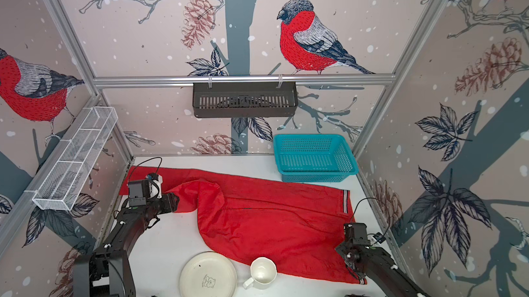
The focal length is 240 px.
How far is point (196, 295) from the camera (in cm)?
80.2
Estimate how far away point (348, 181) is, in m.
1.104
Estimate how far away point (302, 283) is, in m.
0.830
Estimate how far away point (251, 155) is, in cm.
129.5
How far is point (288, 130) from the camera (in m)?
1.186
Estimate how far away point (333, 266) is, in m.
0.847
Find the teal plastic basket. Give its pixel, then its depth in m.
(323, 157), 1.240 m
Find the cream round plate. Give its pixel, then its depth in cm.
(208, 282), 83.2 cm
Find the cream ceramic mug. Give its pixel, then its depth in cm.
(264, 270), 81.7 cm
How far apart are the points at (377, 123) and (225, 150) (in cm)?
73.9
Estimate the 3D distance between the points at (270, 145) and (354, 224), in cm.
64.4
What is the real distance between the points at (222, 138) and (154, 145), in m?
0.364
